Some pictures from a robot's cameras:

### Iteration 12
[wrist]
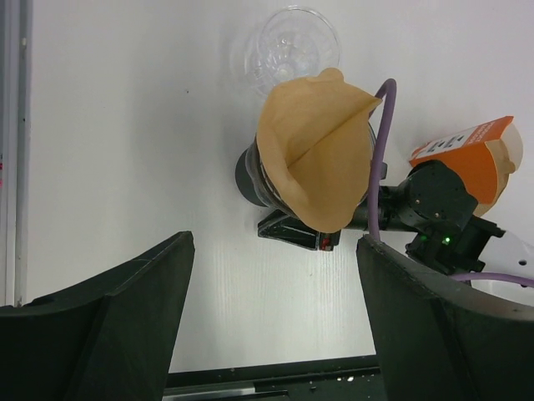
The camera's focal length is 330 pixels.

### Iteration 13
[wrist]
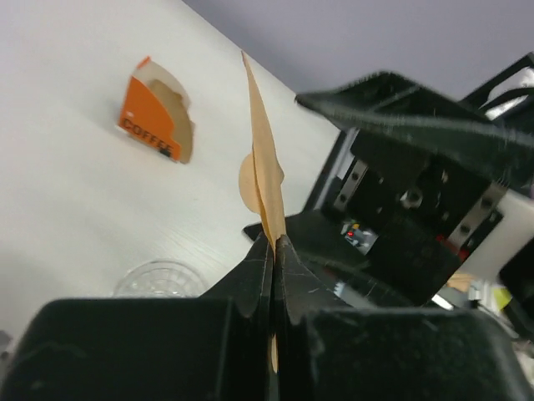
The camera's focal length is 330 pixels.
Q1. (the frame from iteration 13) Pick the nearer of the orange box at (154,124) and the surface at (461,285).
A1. The orange box at (154,124)

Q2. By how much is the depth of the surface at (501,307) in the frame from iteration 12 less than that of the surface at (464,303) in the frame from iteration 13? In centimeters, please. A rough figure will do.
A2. 78 cm

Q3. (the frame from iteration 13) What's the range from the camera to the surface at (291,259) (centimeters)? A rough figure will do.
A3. 11 cm

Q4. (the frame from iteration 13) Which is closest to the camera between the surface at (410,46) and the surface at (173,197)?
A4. The surface at (173,197)

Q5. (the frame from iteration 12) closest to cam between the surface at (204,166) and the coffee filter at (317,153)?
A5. The coffee filter at (317,153)

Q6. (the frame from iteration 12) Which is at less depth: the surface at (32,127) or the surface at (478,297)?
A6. The surface at (478,297)

